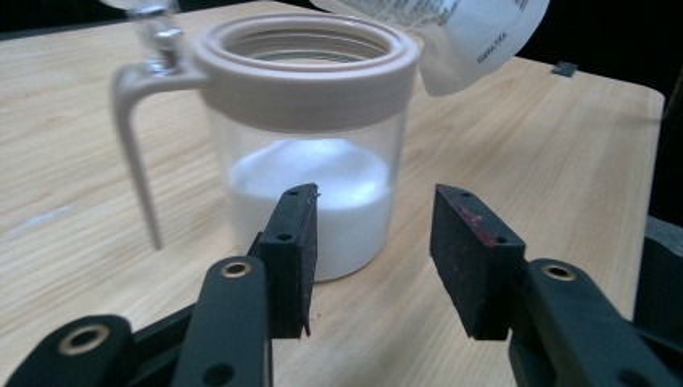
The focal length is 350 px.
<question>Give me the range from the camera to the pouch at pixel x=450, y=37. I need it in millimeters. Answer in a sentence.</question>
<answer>The pouch at pixel x=450, y=37 sits 189 mm from the camera.</answer>
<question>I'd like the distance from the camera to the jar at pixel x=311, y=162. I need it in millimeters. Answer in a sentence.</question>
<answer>The jar at pixel x=311, y=162 appears at a camera distance of 122 mm.</answer>
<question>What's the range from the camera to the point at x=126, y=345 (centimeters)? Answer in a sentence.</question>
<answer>In camera coordinates, the point at x=126, y=345 has a depth of 5.9 cm.</answer>
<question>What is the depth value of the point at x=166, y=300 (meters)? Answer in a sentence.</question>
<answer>The point at x=166, y=300 sits 0.145 m from the camera.</answer>
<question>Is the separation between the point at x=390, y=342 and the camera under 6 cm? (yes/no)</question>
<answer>No</answer>
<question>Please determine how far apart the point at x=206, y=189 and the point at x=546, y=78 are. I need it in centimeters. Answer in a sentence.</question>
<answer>The segment joining the point at x=206, y=189 and the point at x=546, y=78 has a length of 36.9 cm.</answer>
